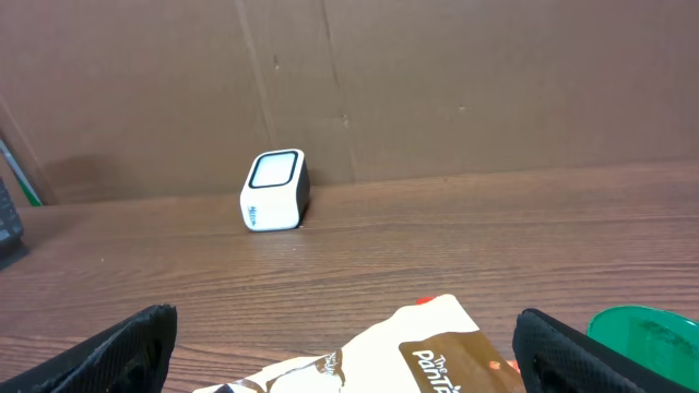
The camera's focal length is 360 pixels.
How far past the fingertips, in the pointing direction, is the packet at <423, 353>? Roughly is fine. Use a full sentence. For the fingertips to be even with the packet at <423, 353>, the arm must advance 0.10 meters.
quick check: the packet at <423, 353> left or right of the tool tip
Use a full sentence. With the gripper as reference, the packet at <423, 353> sits to the right.
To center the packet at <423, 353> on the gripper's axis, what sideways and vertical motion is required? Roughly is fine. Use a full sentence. To center the packet at <423, 353> on the tool axis, the gripper moves 0.05 meters right and 0.13 meters down.
